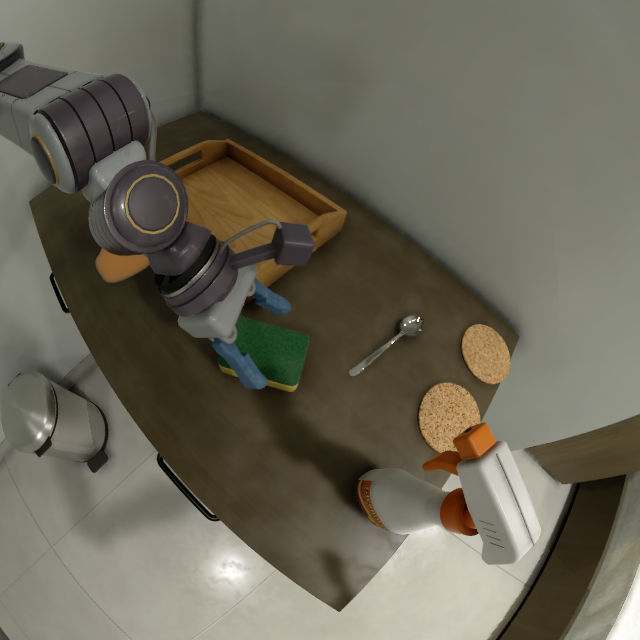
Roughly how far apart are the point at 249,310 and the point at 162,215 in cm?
23.4

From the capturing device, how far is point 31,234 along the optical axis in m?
0.492

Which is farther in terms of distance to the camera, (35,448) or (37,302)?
(37,302)

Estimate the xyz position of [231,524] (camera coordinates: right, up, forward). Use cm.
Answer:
(-9.5, -22.0, 26.6)

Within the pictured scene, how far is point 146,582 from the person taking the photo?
66.1 centimetres

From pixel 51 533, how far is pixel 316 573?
1236mm

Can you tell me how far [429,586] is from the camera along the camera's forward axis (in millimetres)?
804

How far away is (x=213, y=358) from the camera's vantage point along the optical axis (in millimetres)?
352

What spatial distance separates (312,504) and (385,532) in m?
0.094

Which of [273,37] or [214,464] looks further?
[273,37]

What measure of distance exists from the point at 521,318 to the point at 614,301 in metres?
0.172

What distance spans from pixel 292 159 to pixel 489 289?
0.467 meters

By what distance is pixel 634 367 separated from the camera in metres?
0.301

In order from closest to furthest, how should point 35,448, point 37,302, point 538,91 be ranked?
point 538,91 → point 35,448 → point 37,302

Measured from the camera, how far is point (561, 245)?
1.052 ft

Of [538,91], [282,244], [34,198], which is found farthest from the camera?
[34,198]

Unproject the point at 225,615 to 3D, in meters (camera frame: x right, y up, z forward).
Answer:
(-0.329, -1.029, 0.662)

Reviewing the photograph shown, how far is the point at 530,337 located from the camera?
44.8 cm

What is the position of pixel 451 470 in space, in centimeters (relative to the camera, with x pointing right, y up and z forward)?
(7.7, -8.8, 15.1)

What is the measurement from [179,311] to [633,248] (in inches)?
20.47

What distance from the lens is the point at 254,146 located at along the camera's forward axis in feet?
1.891

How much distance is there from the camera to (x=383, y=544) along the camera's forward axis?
0.912 ft

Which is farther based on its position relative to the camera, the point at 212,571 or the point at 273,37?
the point at 212,571
